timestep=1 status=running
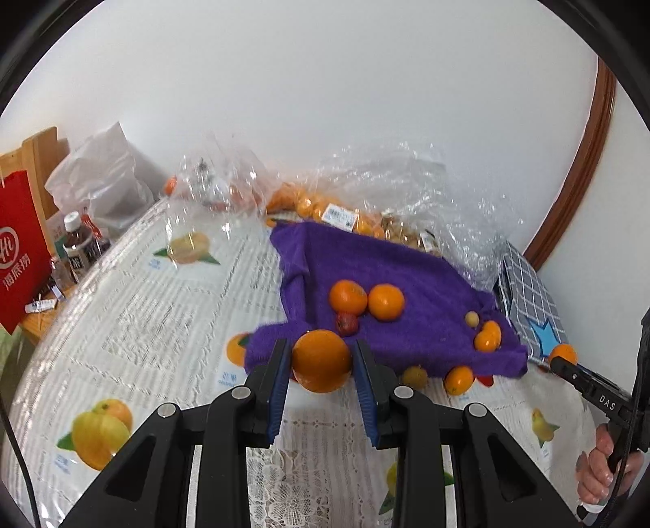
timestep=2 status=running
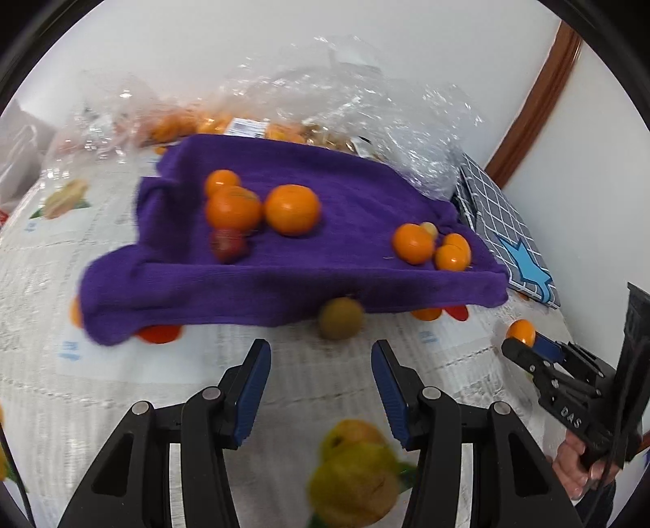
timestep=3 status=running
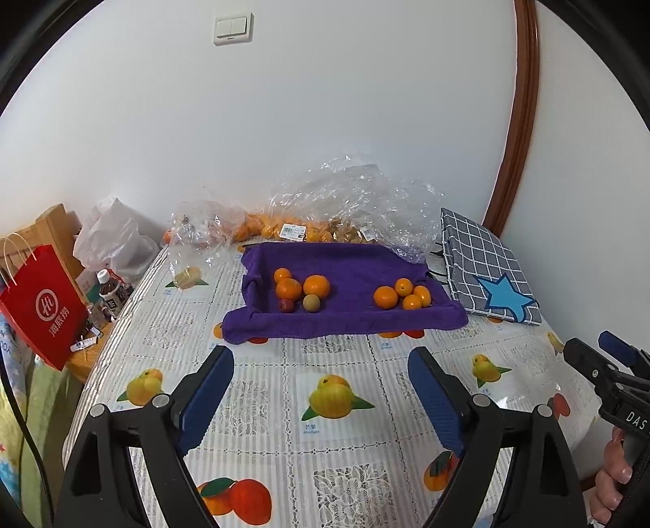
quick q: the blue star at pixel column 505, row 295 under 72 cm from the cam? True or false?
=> true
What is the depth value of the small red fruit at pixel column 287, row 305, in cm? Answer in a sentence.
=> The distance from the camera to the small red fruit at pixel column 287, row 305 comes out to 37.4 cm.
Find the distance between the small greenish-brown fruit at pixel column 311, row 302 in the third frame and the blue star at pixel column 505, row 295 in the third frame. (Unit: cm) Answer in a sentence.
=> Going straight from the small greenish-brown fruit at pixel column 311, row 302 in the third frame to the blue star at pixel column 505, row 295 in the third frame covers 41.8 cm.
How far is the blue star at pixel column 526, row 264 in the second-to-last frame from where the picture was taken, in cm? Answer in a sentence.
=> From where the picture was taken, the blue star at pixel column 526, row 264 in the second-to-last frame is about 32.5 cm away.
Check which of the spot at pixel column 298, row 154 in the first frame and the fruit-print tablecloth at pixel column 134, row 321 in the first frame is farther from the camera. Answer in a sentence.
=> Between the fruit-print tablecloth at pixel column 134, row 321 in the first frame and the spot at pixel column 298, row 154 in the first frame, the one that lies farther from the camera is the spot at pixel column 298, row 154 in the first frame.
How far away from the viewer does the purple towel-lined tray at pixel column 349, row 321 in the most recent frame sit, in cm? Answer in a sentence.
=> The camera sees the purple towel-lined tray at pixel column 349, row 321 in the most recent frame at a depth of 34.9 cm.
